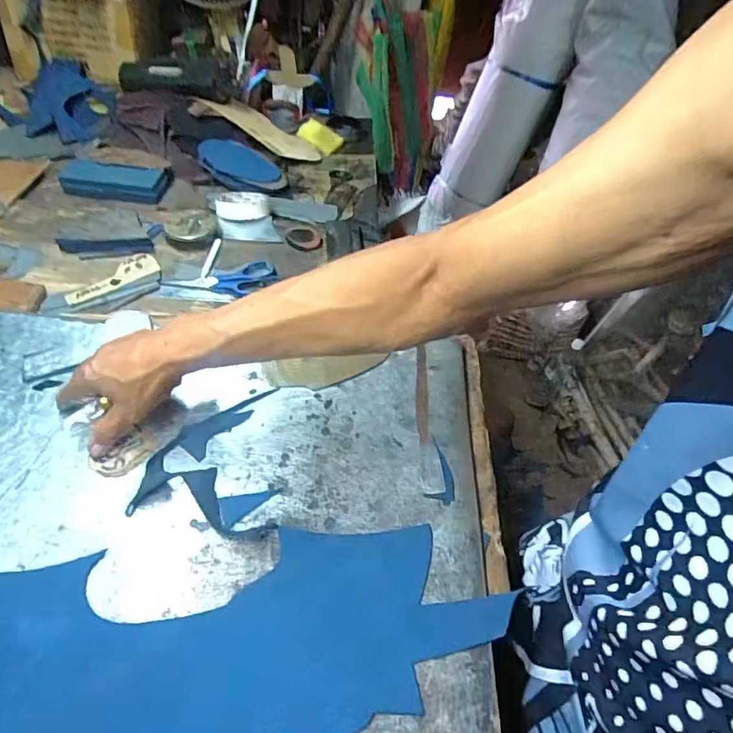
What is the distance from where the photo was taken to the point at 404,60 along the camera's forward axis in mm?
1034

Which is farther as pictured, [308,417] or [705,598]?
[308,417]

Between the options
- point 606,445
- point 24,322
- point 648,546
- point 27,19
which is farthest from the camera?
point 606,445

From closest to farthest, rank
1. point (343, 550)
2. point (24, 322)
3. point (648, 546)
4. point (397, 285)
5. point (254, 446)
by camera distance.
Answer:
point (648, 546)
point (397, 285)
point (343, 550)
point (254, 446)
point (24, 322)

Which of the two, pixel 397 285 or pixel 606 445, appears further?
pixel 606 445

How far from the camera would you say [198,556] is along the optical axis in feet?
1.384

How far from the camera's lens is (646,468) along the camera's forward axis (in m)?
0.269

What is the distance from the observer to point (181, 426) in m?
0.500

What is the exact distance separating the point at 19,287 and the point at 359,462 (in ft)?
1.603

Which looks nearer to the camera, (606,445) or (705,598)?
(705,598)

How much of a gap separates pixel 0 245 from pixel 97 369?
0.422 metres

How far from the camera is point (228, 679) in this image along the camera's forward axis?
1.197 feet

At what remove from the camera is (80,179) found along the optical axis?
828 mm

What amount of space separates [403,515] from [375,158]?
2.618 feet

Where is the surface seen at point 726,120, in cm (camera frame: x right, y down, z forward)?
(14.1, -9.6, 19.7)

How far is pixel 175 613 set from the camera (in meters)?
0.392

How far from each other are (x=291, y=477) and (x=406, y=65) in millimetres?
941

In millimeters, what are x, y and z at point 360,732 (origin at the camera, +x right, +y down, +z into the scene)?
(-4, 255, 351)

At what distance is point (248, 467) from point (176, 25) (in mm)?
1188

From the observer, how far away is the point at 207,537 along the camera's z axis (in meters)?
0.433

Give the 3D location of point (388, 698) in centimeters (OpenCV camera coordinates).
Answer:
(1.6, 24.1, 36.5)

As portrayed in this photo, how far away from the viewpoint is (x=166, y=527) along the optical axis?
436 mm

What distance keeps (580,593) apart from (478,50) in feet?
7.957
